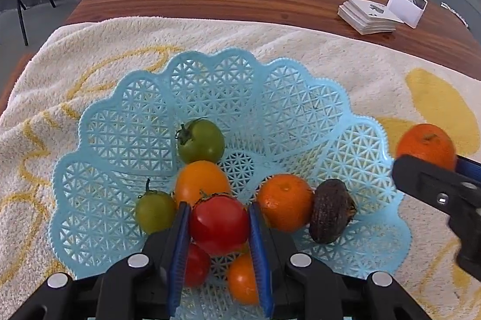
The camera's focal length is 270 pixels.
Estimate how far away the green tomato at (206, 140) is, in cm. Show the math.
Actual size ≈ 3.3 cm
Endpoints: (177, 141), (224, 140)
Apparent size = √((224 - 177)² + (141 - 140)²) = 47 px
Depth = focal length × actual size / apparent size = 270 × 3.3 / 47 = 19.0 cm
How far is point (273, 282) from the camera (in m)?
0.069
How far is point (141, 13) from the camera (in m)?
0.326
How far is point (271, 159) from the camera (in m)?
0.207
